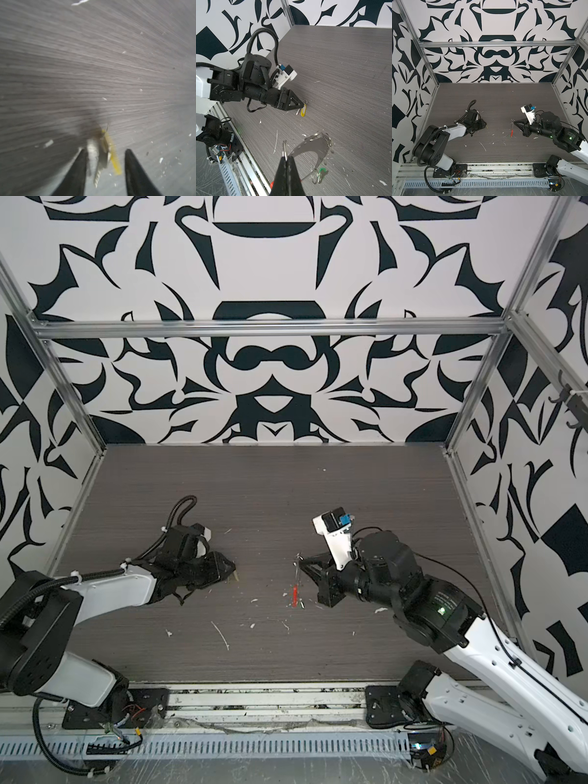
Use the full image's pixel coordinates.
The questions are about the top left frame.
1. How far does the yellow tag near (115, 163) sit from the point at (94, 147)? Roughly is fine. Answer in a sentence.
The distance of the point at (94, 147) from the yellow tag near (115, 163) is about 37 mm.
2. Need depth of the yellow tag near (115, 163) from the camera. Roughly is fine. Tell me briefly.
The depth of the yellow tag near (115, 163) is 129 mm.
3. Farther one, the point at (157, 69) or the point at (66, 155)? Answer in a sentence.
When the point at (157, 69) and the point at (66, 155) are compared by camera distance, the farther is the point at (157, 69).
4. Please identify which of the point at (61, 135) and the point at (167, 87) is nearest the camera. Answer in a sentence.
Between the point at (61, 135) and the point at (167, 87), the one more in the foreground is the point at (61, 135).
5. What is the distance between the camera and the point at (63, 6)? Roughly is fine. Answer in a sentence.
The image puts the point at (63, 6) at a depth of 87 mm.
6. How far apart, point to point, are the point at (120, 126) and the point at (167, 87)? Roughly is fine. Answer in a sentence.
The distance from the point at (120, 126) to the point at (167, 87) is 120 mm.
